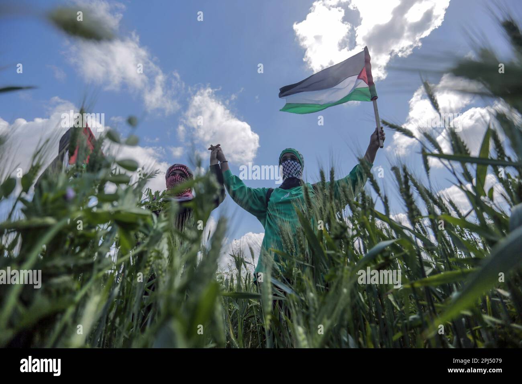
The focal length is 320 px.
1. Depth estimate for the person in green shirt near 287,195, please.
~2.18 metres
2. What is the depth value of the face covering scarf near 178,181?
~2.42 metres
3. What is the direct line distance between the person in green shirt near 287,195 and the face covering scarf near 178,181?
~0.85 metres
4. closest to cam between the spot at pixel 247,194 and the spot at pixel 57,219?
the spot at pixel 57,219
5. The spot at pixel 514,81 — depth?
~0.92 metres
6. Can you tell how far the spot at pixel 26,295 is from the camera?
~0.77 metres
